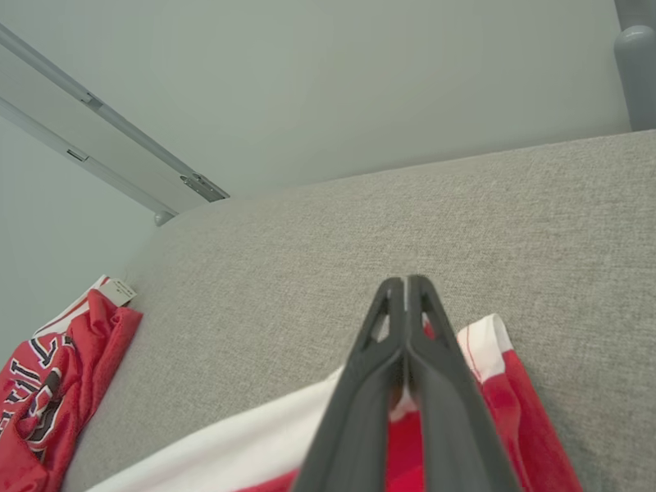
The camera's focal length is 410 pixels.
How far is pixel 548,199 from me, looking through this camera? In m, please. Round it. Answer: About 0.17 metres from the camera.
What's the range from the camera to pixel 604,4? In m, please. Round it. Answer: It's about 0.34 metres away.
Length of the straight line joining pixel 552,2 and pixel 500,319? In m, please. Round it. Answer: Somewhere around 0.38 metres.
delta depth pixel 179,163 vs pixel 552,2? In m, please. Round it. Answer: 0.68 metres, approximately.
Can you tell how far pixel 577,258 is from the camera? In m, please. Round it. Answer: That's 0.14 metres.
